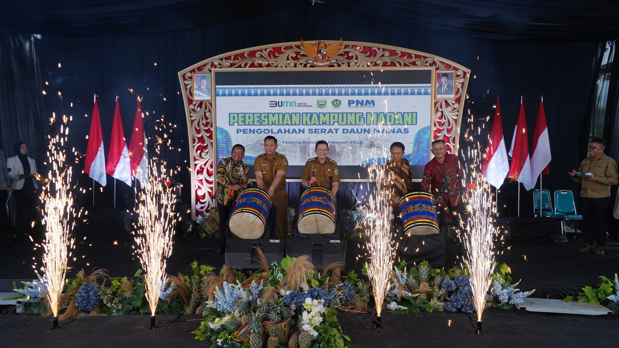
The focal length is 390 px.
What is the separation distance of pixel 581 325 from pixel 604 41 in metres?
4.93

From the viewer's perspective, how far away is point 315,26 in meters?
6.03

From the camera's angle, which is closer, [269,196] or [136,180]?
[269,196]

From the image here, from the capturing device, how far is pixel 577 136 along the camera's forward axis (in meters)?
6.09

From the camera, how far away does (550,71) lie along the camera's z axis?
6.05m

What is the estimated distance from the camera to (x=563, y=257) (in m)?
4.33

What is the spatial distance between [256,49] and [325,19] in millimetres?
1188

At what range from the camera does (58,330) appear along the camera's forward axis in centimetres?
267

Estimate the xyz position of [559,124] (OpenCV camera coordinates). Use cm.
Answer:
(390, -78, 610)

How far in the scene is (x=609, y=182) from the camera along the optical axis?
4.39 meters

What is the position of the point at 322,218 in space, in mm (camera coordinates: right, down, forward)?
(127, 427, 3727)

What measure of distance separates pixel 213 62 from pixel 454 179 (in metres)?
3.86

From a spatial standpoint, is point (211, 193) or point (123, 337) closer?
point (123, 337)

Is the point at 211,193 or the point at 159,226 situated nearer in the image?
the point at 159,226

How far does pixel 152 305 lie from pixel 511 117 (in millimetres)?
5737

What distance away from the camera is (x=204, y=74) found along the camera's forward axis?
589 cm

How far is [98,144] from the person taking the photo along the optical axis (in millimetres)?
5855

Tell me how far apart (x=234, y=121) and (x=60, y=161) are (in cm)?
292

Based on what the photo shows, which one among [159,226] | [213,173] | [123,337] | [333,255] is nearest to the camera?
[123,337]

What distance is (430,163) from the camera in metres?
4.36

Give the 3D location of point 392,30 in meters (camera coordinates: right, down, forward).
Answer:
(1.29, -2.23, 6.06)

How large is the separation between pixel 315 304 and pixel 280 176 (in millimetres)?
2533

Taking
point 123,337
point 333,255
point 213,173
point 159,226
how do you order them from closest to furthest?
point 123,337
point 333,255
point 159,226
point 213,173
